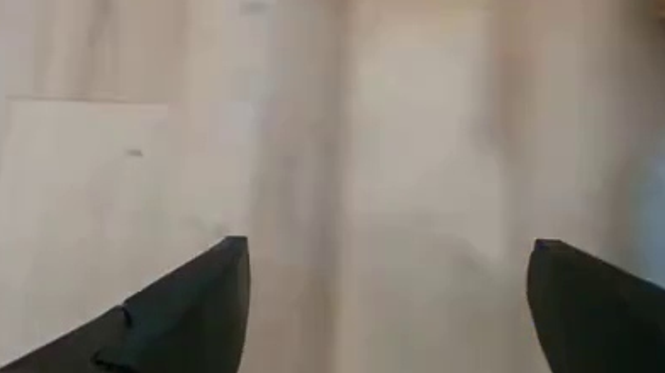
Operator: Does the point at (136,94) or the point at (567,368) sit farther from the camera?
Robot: Ranking the point at (136,94) and the point at (567,368) by depth, the farther comes out as the point at (136,94).
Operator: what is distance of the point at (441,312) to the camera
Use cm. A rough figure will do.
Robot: From the lens, the point at (441,312) is about 13 centimetres away.
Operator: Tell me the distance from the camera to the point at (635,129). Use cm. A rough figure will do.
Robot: The distance from the camera to the point at (635,129) is 14 centimetres.
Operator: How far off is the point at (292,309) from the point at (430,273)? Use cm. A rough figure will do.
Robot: The actual distance between the point at (430,273) and the point at (292,309) is close to 3 centimetres.
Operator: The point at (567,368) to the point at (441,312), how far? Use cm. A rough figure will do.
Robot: In the real scene, the point at (567,368) and the point at (441,312) are separated by 4 centimetres, point to point.
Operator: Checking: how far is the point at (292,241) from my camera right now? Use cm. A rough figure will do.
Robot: The camera is separated from the point at (292,241) by 14 centimetres.
